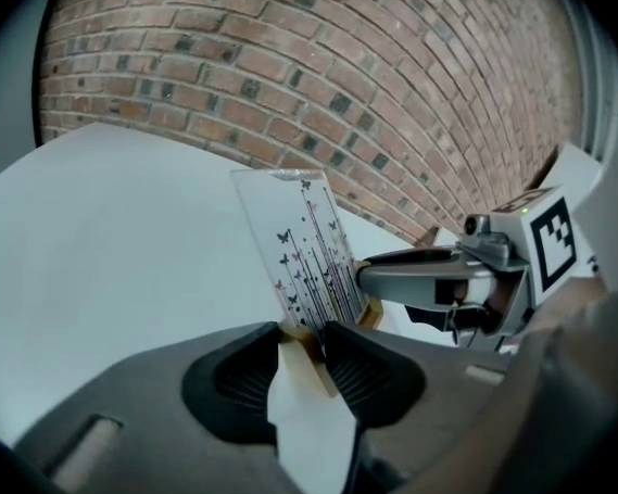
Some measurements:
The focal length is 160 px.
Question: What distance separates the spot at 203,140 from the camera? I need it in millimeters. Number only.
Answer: 314

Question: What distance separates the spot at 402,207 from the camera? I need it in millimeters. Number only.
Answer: 539

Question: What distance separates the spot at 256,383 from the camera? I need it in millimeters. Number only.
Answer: 68

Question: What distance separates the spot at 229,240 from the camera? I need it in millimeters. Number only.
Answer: 204

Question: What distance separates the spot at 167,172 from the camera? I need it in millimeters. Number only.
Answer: 218

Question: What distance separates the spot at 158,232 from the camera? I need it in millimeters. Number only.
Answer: 151

